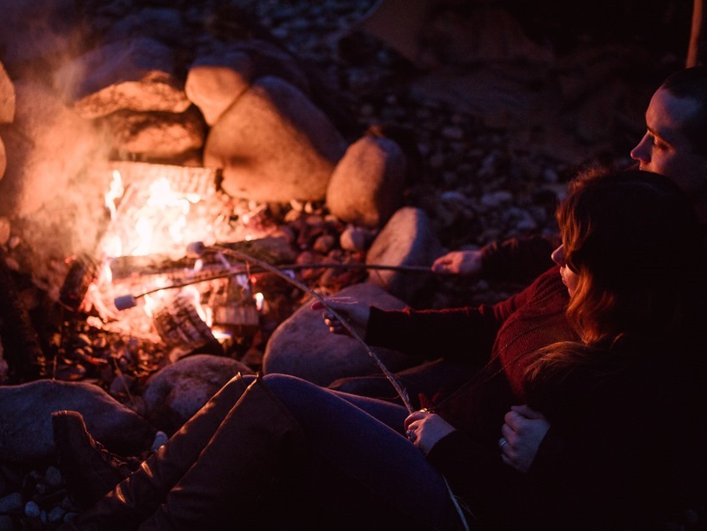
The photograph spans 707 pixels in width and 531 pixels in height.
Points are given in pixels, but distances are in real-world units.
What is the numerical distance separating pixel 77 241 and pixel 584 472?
148 inches

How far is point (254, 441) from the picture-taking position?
209cm

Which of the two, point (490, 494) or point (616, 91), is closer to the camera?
point (490, 494)

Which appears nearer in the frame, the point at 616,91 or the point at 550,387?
the point at 550,387

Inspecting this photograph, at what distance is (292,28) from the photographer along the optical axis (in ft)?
27.5

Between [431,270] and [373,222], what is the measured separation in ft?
3.49

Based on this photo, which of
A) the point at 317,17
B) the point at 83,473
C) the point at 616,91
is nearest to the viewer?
the point at 83,473

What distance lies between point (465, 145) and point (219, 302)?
335 cm

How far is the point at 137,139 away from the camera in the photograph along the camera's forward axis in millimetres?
4714

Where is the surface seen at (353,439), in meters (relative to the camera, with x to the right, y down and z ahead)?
(0.00, 0.65, 2.13)

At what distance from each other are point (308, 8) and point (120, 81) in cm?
533

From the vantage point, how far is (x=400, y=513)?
200cm

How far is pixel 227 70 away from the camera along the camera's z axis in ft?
15.3

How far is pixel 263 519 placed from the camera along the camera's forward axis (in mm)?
2241

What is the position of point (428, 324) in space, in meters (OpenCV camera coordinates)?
(0.37, 0.29, 2.82)

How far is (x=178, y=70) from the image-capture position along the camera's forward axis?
187 inches

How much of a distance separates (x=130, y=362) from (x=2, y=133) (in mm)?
1818

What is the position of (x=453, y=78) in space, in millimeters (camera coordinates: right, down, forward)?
(1211, -2258, 6893)

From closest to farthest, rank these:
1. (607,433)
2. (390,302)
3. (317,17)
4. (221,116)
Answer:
(607,433), (390,302), (221,116), (317,17)

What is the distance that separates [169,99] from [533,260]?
3220 mm

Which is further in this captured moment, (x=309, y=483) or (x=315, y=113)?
(x=315, y=113)

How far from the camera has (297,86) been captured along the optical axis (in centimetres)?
530

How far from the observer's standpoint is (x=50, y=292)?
3.79 m
